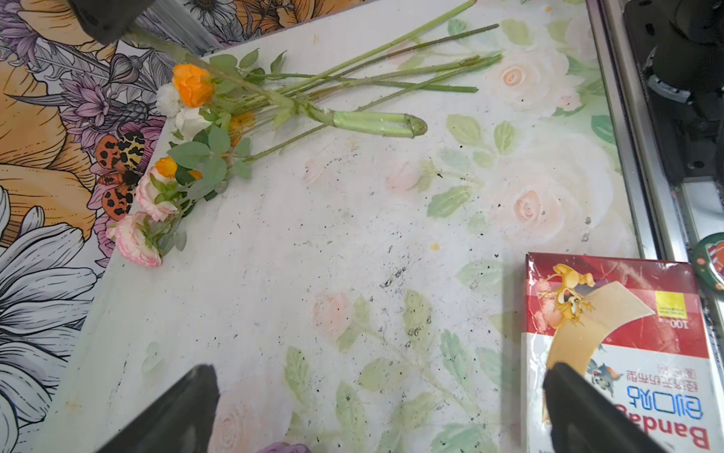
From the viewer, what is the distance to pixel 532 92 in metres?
0.350

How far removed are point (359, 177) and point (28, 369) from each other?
522 mm

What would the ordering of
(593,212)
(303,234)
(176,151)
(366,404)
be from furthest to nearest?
(176,151)
(303,234)
(366,404)
(593,212)

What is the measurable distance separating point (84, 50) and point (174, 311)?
43.7 cm

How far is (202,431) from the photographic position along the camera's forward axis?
9.3 cm

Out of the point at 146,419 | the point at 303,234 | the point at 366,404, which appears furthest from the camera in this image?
the point at 303,234

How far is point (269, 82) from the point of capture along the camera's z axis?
553 millimetres

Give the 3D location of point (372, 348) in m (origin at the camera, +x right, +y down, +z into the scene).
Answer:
(0.011, 0.109, 0.340)

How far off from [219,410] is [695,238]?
470 millimetres

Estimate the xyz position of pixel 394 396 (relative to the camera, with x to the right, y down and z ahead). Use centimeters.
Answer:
(3.0, 14.1, 31.7)

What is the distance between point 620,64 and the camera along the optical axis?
0.317 metres

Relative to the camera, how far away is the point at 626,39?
1.051 ft

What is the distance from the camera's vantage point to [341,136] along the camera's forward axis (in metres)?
0.449

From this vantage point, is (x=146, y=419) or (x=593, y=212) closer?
(x=146, y=419)

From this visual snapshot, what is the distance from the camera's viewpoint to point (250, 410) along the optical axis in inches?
14.85

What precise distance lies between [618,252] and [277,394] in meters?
0.344

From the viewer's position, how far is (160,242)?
0.517 metres

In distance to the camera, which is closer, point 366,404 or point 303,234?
point 366,404

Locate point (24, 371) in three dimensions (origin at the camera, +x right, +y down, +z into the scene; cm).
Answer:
(-45.7, 18.2, 50.8)

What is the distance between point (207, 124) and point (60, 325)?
35.2 cm

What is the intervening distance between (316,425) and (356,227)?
0.185 metres

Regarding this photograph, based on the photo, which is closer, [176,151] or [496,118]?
[496,118]

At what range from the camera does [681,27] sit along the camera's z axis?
0.209 m
